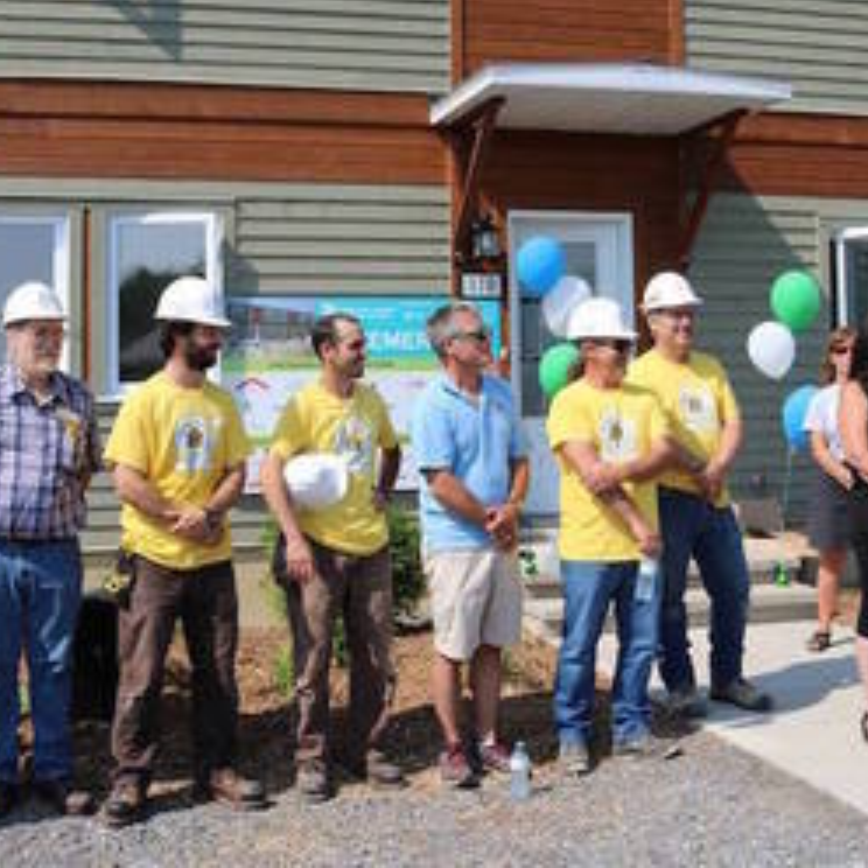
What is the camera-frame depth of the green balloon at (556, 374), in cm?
843.8
